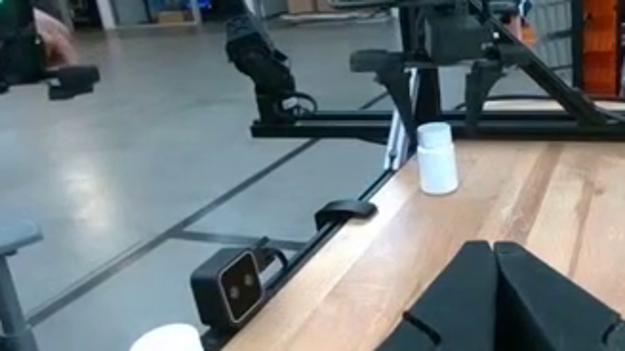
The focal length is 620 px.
estimated depth of the point at [437, 4] ... 56.7 centimetres
the point at [239, 292] vs the point at [267, 174] farther ... the point at [267, 174]
the point at [119, 292] camera range ... 239.4 centimetres
depth reading for the point at [265, 60] ... 91.7 centimetres
sensor-to-point at [100, 346] distance ... 207.4 centimetres
depth of the point at [524, 340] ... 7.7 centimetres
